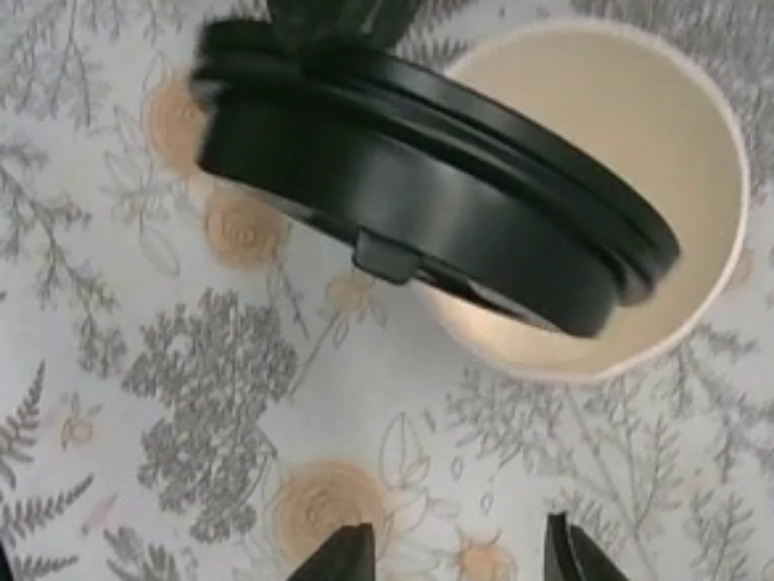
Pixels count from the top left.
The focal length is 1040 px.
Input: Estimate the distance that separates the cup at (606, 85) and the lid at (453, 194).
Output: 0.124 metres
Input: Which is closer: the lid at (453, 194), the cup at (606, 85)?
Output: the lid
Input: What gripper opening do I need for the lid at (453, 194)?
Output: 0.030 metres
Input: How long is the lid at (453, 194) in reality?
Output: 0.081 metres
